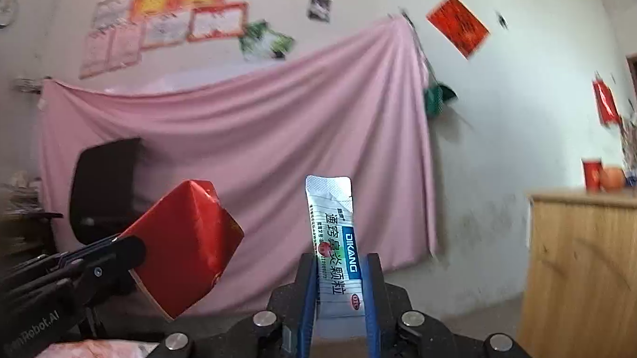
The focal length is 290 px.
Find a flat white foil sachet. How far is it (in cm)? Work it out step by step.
Pixel: (336, 250)
Edge pixels: (316, 255), (357, 251)
Size in the image = √((357 - 316)² + (255 - 251)²) = 41 px
True size ≈ 1.8 cm
Distance = focal length × true size / size in the image = 290 × 1.8 / 41 = 12.7 cm
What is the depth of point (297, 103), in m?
1.137
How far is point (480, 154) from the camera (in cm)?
136.0
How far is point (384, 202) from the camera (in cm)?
119.2
